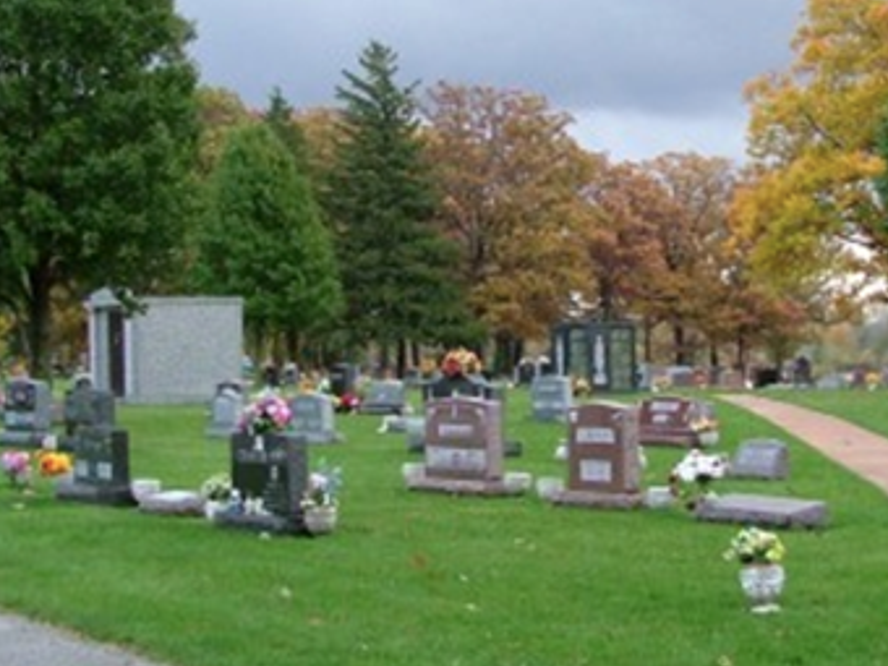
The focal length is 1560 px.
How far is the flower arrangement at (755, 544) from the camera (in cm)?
960.2
